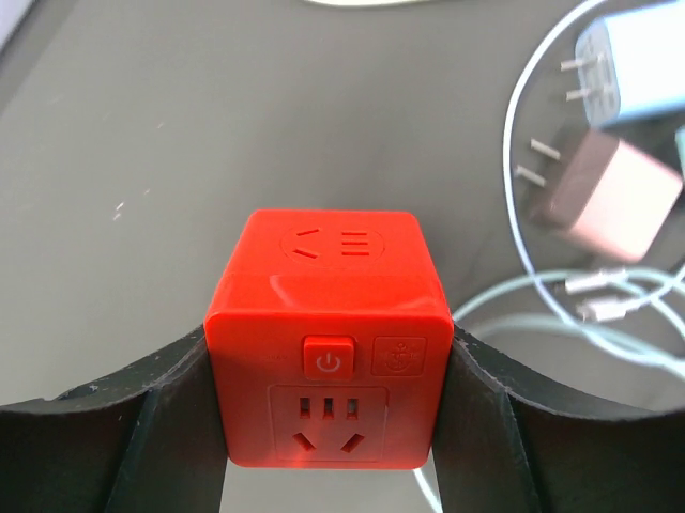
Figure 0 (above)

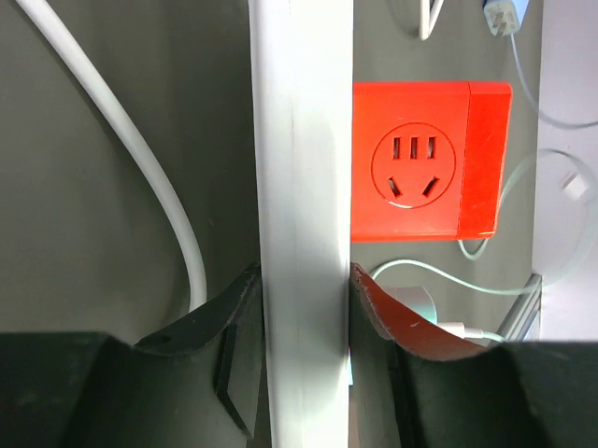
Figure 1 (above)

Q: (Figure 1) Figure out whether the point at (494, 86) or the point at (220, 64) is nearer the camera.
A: point at (494, 86)
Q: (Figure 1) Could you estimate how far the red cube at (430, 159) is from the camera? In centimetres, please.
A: 13.1
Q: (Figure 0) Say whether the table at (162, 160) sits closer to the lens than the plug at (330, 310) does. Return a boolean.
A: False
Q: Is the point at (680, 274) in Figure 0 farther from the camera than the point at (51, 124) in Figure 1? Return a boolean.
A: True
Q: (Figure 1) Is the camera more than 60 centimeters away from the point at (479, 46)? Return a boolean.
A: False
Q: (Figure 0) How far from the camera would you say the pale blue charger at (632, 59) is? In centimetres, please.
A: 16.3
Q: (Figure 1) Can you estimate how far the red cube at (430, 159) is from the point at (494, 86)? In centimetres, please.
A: 3.4
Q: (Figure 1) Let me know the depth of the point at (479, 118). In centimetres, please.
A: 12.8
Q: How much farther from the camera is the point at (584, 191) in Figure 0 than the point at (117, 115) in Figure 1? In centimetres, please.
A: 3.8
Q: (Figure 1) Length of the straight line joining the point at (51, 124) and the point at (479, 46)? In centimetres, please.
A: 37.2
